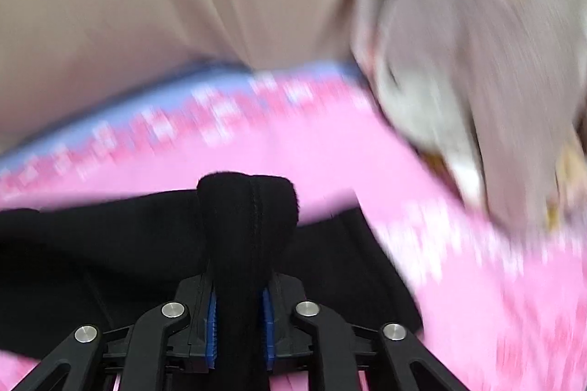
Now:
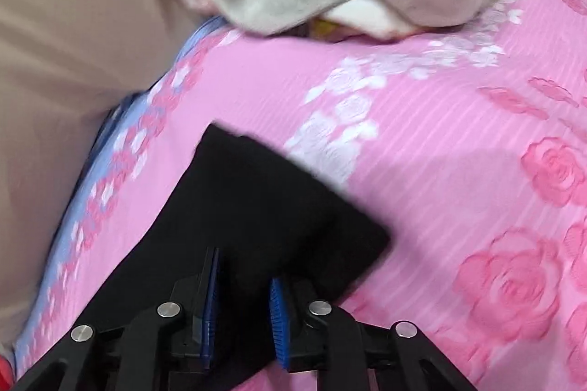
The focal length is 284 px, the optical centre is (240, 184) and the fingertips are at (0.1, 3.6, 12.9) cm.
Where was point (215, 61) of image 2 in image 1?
[342, 116]
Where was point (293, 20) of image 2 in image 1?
[424, 141]
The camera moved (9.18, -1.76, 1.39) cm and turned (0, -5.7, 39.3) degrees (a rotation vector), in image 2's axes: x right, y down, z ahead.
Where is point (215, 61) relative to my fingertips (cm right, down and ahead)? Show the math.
Same point in image 1: (342, 116)
Lens distortion: small
With the camera's turn undone = (342, 116) rotated by (0, 5.7, -39.3) degrees = (303, 54)
Parallax in x = 303 − 215 = 88 px
Pixels from centre = 303 − 240 = 63 px
Depth = (focal length × move right − pixels from centre × move ahead) ÷ parallax = (284 × 9.18 − 63 × 1.39) ÷ 88 = (2607.12 − 87.57) ÷ 88 = 2519.55 ÷ 88 = 28.6 cm
Right of the camera ≈ -2.7 cm
Down from the camera ≈ -13.3 cm
From the fingertips = (right, down, depth) − fingertips = (-2.7, -13.3, 28.6) − (0.1, 3.6, 12.9) = (-2.8, -16.9, 15.7) cm
Between the fingers? no
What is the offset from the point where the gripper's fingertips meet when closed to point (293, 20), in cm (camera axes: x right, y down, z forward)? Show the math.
Same point in image 1: (424, 141)
Lens distortion: too large to triangulate
Depth ≈ 21.7 cm
Right of the camera ≈ 4.7 cm
Down from the camera ≈ -14.5 cm
From the fingertips = (right, down, depth) − fingertips = (4.7, -14.5, 21.7) − (0.1, 3.6, 12.9) = (4.6, -18.1, 8.8) cm
Between the fingers? no
